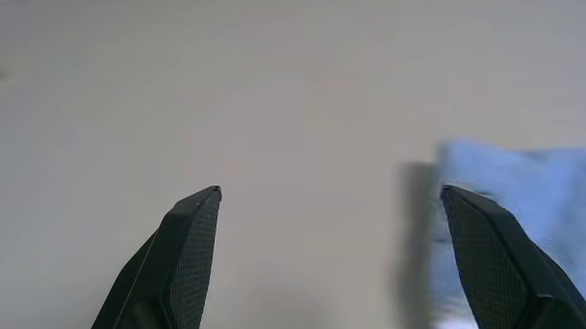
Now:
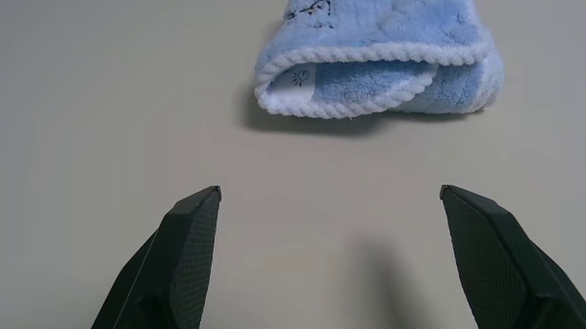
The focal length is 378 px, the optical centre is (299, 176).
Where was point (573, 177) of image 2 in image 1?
out of view
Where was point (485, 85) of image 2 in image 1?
out of view
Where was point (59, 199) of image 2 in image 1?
out of view
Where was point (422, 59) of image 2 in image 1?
out of view
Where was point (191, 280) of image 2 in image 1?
on the gripper
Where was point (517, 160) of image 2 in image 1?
out of view
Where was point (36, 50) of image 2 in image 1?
hidden
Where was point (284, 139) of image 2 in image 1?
out of view
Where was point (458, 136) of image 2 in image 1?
out of view
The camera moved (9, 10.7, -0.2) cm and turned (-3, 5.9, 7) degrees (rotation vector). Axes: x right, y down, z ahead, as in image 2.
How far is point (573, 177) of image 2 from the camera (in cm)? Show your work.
In image 1: out of view, so can't triangulate
Estimated depth ≈ 18.4 cm
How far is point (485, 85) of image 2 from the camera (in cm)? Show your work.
In image 1: out of view, so can't triangulate
Estimated depth ≈ 18.8 cm
